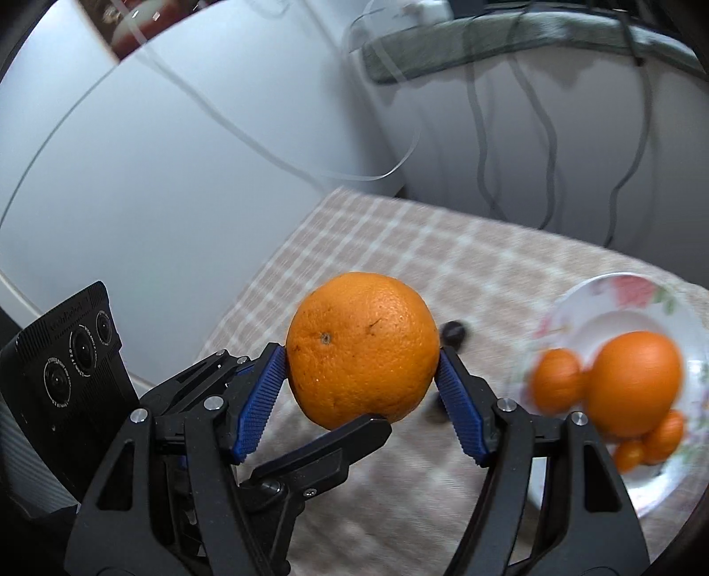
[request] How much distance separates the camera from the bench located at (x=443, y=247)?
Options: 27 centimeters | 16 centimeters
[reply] 27 centimeters
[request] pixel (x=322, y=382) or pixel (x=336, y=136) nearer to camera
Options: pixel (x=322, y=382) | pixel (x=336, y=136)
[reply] pixel (x=322, y=382)
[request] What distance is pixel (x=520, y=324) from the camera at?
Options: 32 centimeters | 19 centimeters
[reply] 19 centimeters
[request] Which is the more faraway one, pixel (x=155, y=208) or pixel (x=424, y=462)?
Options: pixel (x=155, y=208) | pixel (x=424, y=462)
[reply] pixel (x=155, y=208)
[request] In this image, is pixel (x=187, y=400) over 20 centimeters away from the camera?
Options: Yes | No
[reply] No
